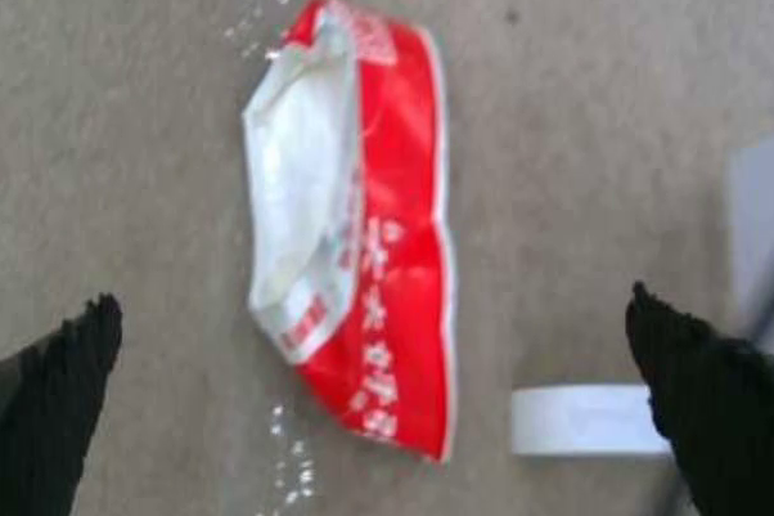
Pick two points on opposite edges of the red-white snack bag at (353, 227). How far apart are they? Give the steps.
Physical size ≈ 9.2 cm
Edges: (254, 231), (447, 225)
Apparent size = √((447 - 254)² + (231 - 225)²) = 193 px
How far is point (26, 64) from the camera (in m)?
0.267
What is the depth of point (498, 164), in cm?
33.6
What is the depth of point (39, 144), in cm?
26.5
